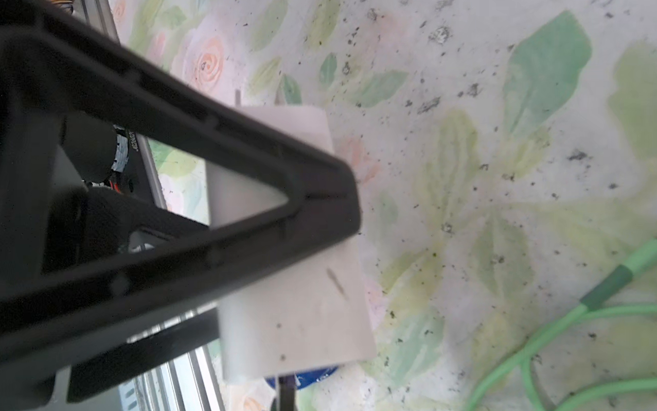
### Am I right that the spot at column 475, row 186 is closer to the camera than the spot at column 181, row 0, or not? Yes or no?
Yes.

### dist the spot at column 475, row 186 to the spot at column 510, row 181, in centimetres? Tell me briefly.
Roughly 1.4 centimeters.

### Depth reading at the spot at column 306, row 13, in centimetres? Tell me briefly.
The camera is 25.5 centimeters from the spot at column 306, row 13.

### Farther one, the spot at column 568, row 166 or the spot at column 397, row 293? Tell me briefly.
The spot at column 397, row 293, by depth.

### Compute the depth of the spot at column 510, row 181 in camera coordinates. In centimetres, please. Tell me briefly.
Around 17.4 centimeters.

